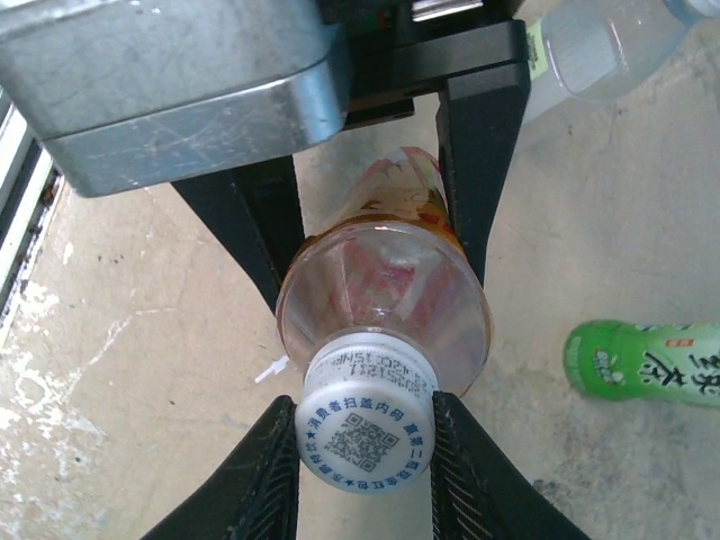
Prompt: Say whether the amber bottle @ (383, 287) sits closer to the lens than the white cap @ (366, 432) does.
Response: No.

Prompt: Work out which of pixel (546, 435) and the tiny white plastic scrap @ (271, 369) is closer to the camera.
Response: In the comparison between pixel (546, 435) and the tiny white plastic scrap @ (271, 369), the closer to the camera is the tiny white plastic scrap @ (271, 369).

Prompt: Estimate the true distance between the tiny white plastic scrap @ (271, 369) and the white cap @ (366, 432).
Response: Taking depth into account, the tiny white plastic scrap @ (271, 369) and the white cap @ (366, 432) are 21.0 centimeters apart.

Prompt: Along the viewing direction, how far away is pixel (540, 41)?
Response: The camera is separated from pixel (540, 41) by 25.6 centimeters.

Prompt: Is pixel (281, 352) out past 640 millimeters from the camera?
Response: No.

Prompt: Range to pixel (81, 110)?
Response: Pixel (81, 110) is at a depth of 6.5 centimeters.

